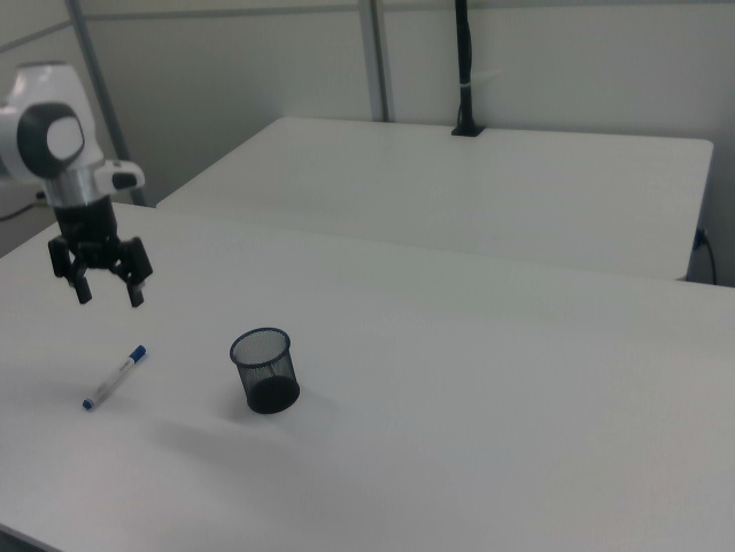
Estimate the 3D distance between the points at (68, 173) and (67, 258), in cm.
17.2
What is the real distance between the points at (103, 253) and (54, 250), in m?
0.085
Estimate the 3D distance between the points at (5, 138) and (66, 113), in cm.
8.4
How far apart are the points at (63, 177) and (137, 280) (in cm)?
17.2
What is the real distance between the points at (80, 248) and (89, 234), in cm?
5.4
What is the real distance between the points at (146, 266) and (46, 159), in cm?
22.9
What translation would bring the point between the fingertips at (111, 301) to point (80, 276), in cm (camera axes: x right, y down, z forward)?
-4.6, -3.8, -0.2
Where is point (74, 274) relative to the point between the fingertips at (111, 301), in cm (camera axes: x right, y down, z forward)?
-4.9, -4.2, -2.0
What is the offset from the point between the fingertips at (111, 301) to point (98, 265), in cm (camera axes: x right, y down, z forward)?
-0.5, -5.5, -4.1
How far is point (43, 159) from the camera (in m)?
0.826
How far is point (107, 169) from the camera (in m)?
0.952
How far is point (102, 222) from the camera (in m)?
0.972
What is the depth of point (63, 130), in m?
0.850
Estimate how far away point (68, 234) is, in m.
0.968
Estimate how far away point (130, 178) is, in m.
0.971
